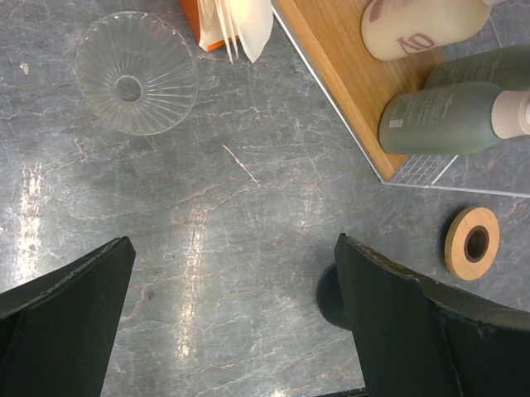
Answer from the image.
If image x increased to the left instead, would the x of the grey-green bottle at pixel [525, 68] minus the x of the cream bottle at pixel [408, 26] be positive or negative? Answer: negative
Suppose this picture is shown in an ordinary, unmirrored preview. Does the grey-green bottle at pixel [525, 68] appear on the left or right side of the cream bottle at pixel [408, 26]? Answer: right
